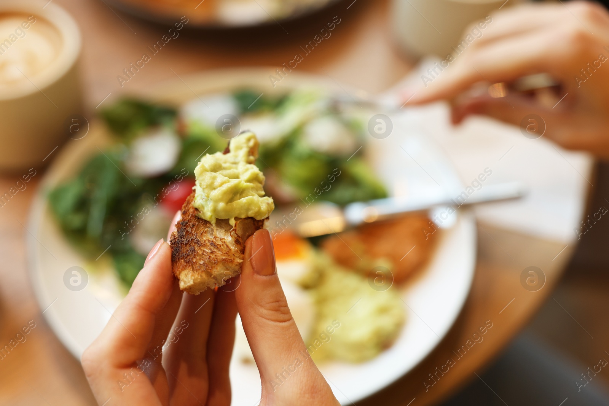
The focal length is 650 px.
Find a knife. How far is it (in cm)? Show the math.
Position in the image: (380, 209)
Edge pixels: (271, 225), (526, 190)
Apparent size = sqrt((526 - 271)^2 + (225 - 190)^2) = 257 px
True size ≈ 15.2 cm
Depth = focal length * true size / apparent size = 650 * 15.2 / 257 = 38.4 cm
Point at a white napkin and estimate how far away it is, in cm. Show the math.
Position in the image: (510, 163)
Edge pixels: (389, 90), (581, 216)
Apparent size = sqrt((581 - 389)^2 + (216 - 90)^2) = 230 px
True size ≈ 14.1 cm
Depth = focal length * true size / apparent size = 650 * 14.1 / 230 = 39.8 cm
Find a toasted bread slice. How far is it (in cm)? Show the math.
Position in the image: (208, 249)
Edge pixels: (176, 277), (252, 217)
Apparent size = sqrt((252 - 176)^2 + (277 - 217)^2) = 97 px
True size ≈ 3.6 cm
Depth = focal length * true size / apparent size = 650 * 3.6 / 97 = 24.1 cm
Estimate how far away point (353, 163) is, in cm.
41.2
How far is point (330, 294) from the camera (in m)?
0.36
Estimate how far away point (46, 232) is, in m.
0.35
